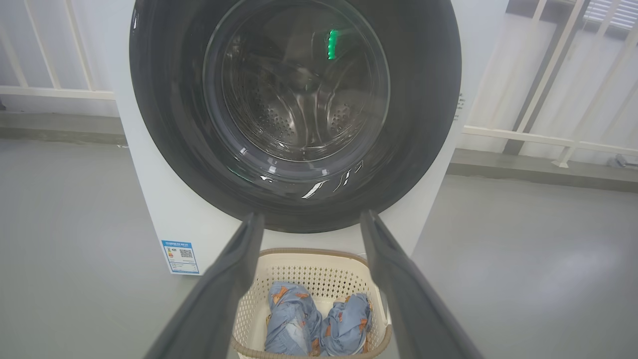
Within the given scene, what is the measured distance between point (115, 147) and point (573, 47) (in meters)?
2.442

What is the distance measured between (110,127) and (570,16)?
2423 millimetres

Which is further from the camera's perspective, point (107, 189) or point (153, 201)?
point (107, 189)

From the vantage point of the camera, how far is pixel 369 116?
16.70 inches

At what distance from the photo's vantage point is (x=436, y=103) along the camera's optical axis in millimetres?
364

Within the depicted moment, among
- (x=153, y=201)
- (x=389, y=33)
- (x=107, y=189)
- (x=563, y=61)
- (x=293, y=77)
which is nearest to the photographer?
(x=389, y=33)

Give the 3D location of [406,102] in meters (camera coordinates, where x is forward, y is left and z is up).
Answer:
(0.377, -0.136, 0.140)

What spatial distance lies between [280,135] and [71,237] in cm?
74.9

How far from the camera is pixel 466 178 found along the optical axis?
1.328 m

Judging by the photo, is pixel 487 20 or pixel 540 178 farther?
pixel 540 178

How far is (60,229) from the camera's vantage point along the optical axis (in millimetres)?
726

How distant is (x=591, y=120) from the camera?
51.79 inches

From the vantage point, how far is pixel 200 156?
42.4 centimetres

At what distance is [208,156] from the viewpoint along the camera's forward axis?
0.428 meters

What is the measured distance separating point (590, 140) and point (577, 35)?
0.621 m

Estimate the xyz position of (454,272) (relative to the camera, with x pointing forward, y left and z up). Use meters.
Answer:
(0.740, -0.411, -0.243)

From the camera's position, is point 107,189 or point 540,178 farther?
point 540,178

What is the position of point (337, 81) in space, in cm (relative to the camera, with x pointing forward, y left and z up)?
(41.1, -3.0, 18.9)

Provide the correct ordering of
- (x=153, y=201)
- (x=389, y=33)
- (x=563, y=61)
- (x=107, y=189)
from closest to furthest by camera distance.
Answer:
1. (x=389, y=33)
2. (x=153, y=201)
3. (x=107, y=189)
4. (x=563, y=61)

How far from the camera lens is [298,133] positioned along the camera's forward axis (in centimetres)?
47.4

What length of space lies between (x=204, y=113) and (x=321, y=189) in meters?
0.241

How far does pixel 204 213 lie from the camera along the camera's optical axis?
51.1 centimetres

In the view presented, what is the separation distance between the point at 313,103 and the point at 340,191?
0.551 ft
